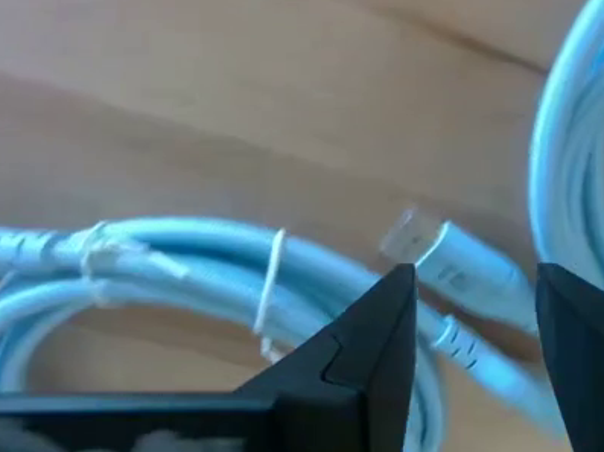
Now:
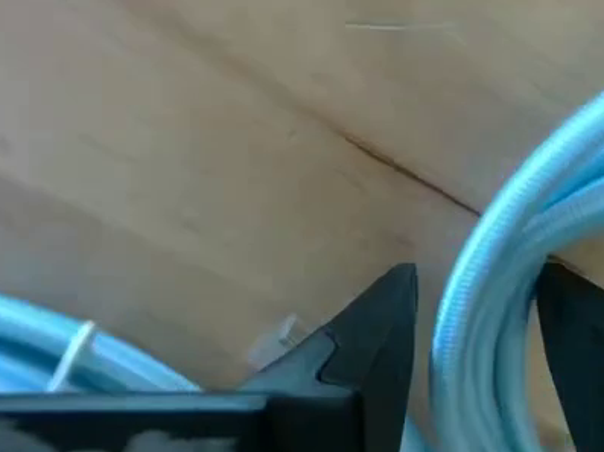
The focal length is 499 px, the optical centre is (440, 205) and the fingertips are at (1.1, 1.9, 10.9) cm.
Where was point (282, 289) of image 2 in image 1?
[413, 178]
